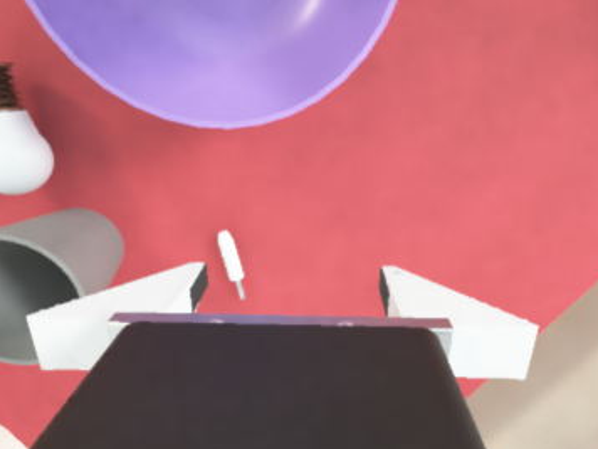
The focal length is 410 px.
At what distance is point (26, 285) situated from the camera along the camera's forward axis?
27.5 cm

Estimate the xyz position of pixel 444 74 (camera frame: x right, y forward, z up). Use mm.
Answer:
(94, 258, 96)

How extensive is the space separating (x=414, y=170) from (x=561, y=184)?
0.11 metres

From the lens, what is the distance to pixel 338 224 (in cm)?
29.3

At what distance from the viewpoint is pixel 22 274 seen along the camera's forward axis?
0.28 m

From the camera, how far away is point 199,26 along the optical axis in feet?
0.80

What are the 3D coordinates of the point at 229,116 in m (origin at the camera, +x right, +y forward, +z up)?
(-0.035, 0.214, 0.056)

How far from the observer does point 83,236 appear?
250mm

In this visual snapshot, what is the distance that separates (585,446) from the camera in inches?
13.91

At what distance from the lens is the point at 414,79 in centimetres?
25.9

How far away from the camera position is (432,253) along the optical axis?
0.985ft
